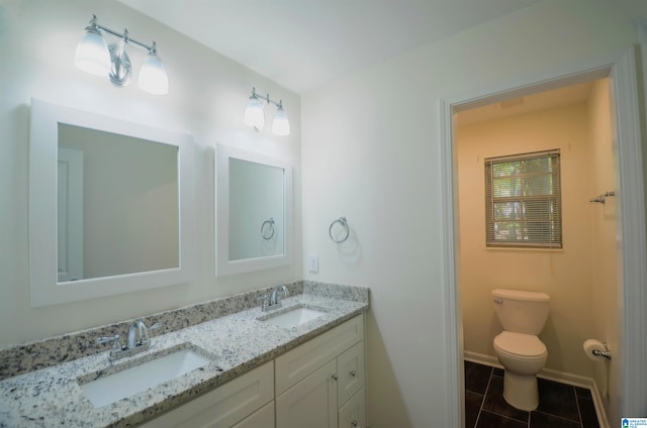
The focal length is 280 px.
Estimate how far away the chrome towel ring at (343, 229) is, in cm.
192.8
